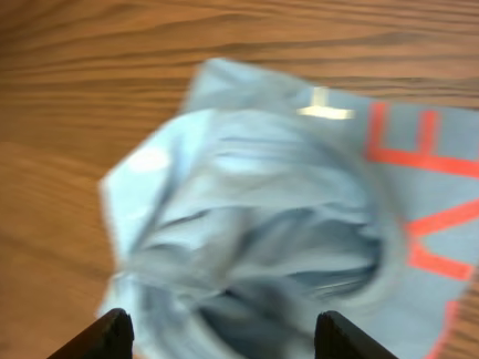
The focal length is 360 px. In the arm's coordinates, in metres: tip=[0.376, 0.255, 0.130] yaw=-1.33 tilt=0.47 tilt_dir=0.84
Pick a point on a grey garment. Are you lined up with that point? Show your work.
Grey garment: pixel (259, 217)
Going straight down, the gripper lands at: (278, 250)
Offset right in the image ≈ -0.011 m
Offset up in the image ≈ 0.018 m
Image right, in the arm's axes = (cos(yaw), sin(yaw)) = (cos(-1.33), sin(-1.33)) = (0.238, -0.971)
Image up, in the arm's axes = (-sin(yaw), cos(yaw)) = (0.971, 0.238)
Move = offset right · image right + offset up · image up = -0.011 · (0.238, -0.971) + 0.018 · (0.971, 0.238) = (0.015, 0.015) m
Goal = tip + move = (0.376, 0.255) + (0.015, 0.015) = (0.391, 0.270) m
Length of the move = √(0.015² + 0.015²) = 0.021 m
Lined up (within 0.02 m)? 0.021 ≥ 0.02, so no
